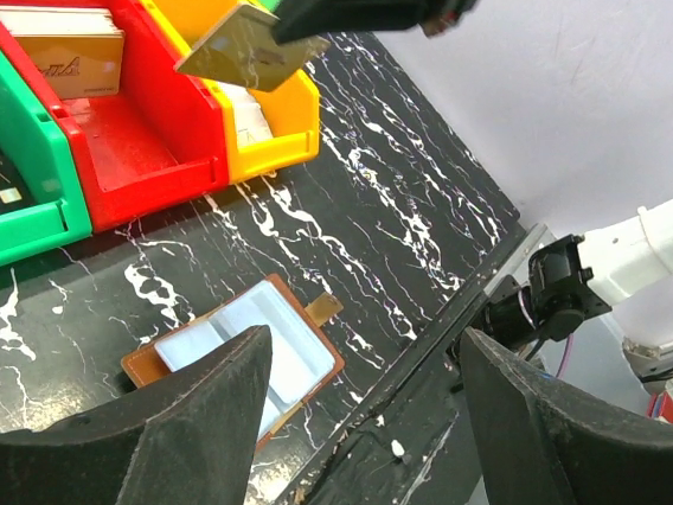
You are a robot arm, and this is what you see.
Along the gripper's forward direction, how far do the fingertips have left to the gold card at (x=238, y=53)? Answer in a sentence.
The forward distance from the fingertips along the tool axis to the gold card at (x=238, y=53) is 173 mm.
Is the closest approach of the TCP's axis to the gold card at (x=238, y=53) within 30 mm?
No.
